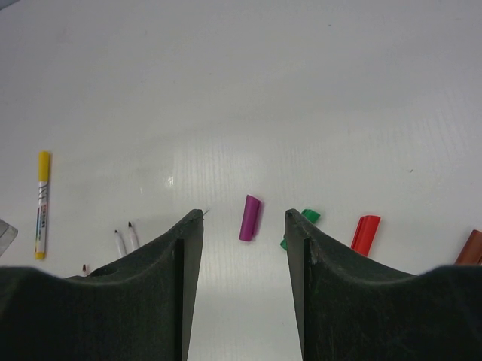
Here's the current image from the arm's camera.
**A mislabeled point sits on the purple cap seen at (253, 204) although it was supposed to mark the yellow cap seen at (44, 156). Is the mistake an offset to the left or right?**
right

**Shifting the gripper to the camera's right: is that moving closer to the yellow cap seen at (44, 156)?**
no

